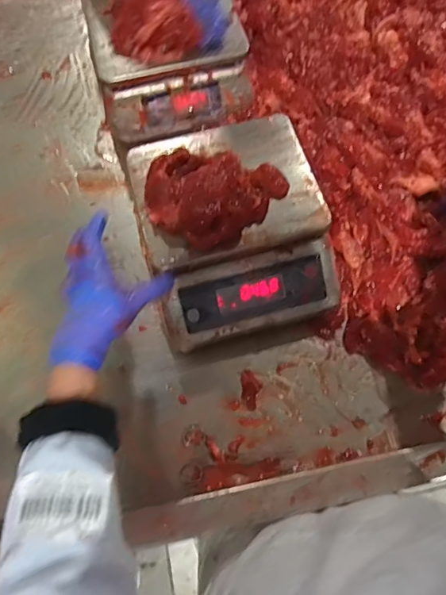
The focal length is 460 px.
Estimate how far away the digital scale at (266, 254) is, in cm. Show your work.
Edge pixels: (209, 128), (263, 330)
Real span ~ 27.0 cm
Span in pixels = sqrt((263 - 209)**2 + (330 - 128)**2) = 209 px
Depth = focal length * real span / span in pixels = 460 * 27.0 / 209 = 59.4 cm
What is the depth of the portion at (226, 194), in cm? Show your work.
Edge pixels: (144, 190), (289, 190)
Real span ~ 17.3 cm
Span in pixels = 289 - 144 = 145 px
Depth = focal length * real span / span in pixels = 460 * 17.3 / 145 = 54.9 cm
